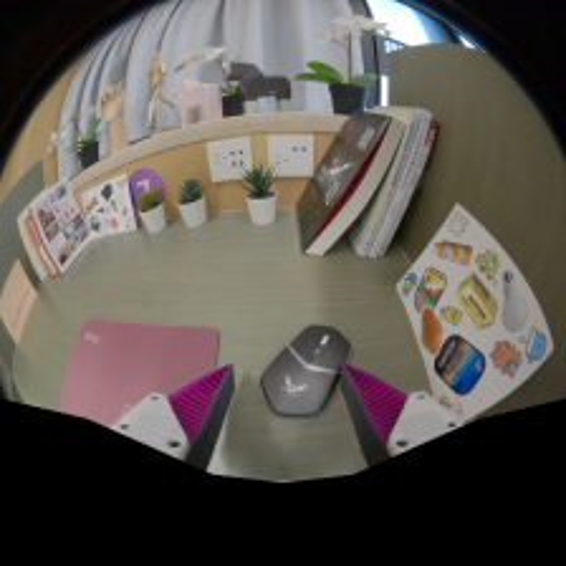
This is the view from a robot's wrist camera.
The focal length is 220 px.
[INFO] distance camera to the spot at column 322, row 178: 36.1 centimetres
[INFO] distance the spot at column 344, row 264 to the spot at column 150, row 405: 30.7 centimetres
[INFO] the spot at column 253, row 137 distance from viewpoint: 35.7 centimetres
[INFO] the spot at column 150, row 405/the spot at column 443, row 258 farther from lens: the spot at column 443, row 258
[INFO] range offset the spot at column 175, row 286 behind the spot at column 104, row 360: 9.8 centimetres
[INFO] the spot at column 344, row 264 depth estimate: 32.8 centimetres
